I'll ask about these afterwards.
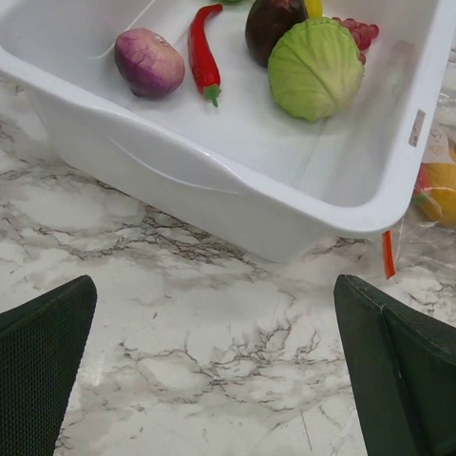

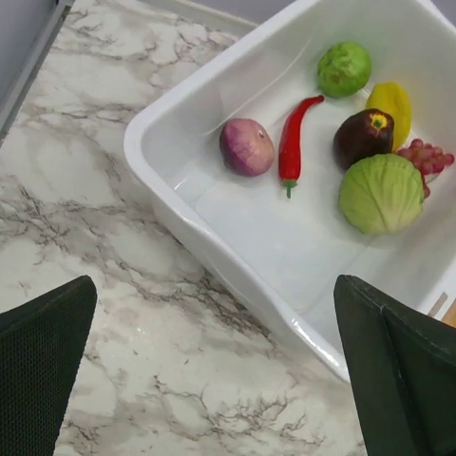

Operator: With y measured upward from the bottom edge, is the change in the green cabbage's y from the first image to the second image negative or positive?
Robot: negative
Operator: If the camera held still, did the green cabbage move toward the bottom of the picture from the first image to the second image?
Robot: yes
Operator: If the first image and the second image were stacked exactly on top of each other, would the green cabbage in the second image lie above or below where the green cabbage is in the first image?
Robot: below
